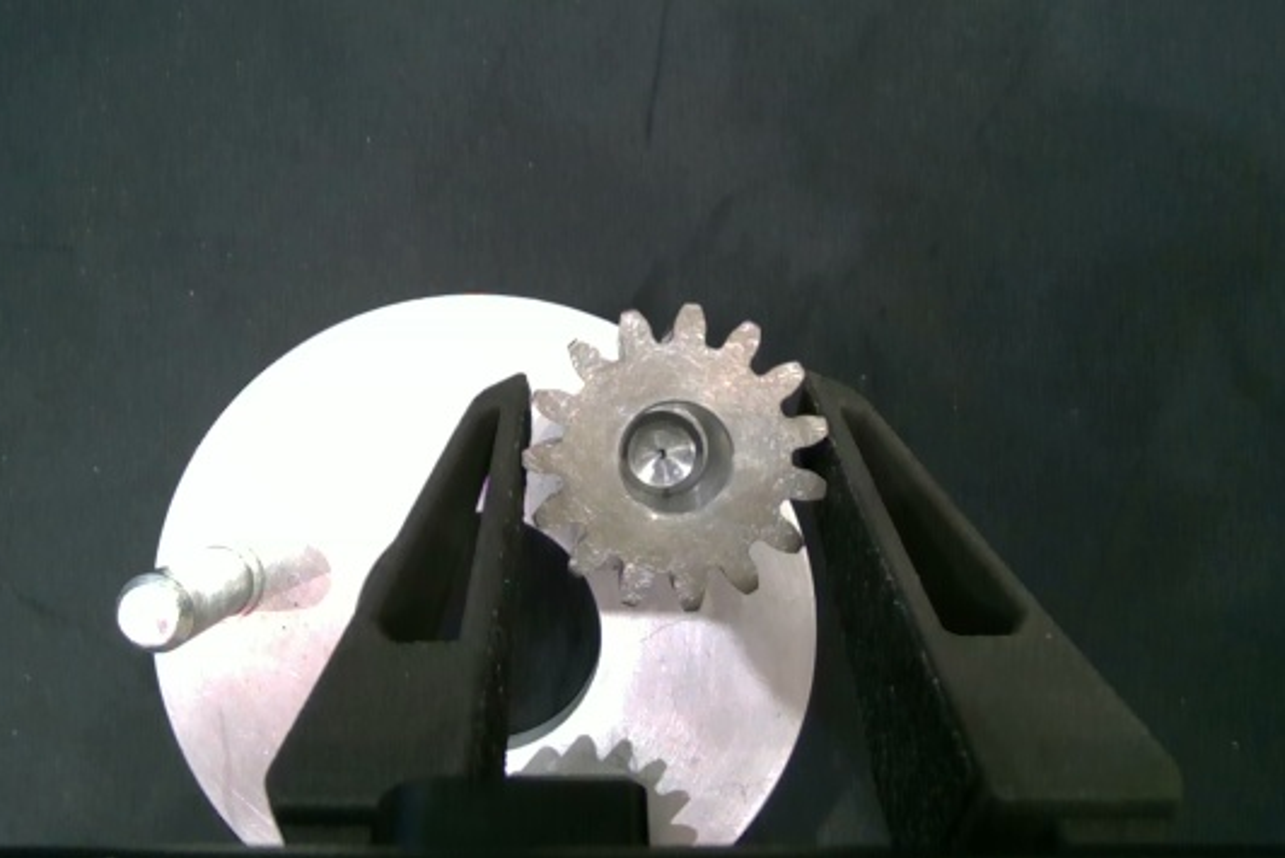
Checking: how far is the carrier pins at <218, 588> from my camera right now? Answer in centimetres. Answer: Around 14.6 cm.
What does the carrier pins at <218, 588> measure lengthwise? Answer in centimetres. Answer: That's around 2.9 cm.
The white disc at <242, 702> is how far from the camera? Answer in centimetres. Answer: It's about 16.6 cm away.
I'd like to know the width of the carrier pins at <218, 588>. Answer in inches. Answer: It's about 0.5 in across.
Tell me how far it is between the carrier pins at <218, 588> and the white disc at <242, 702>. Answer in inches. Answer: Roughly 1.4 in.
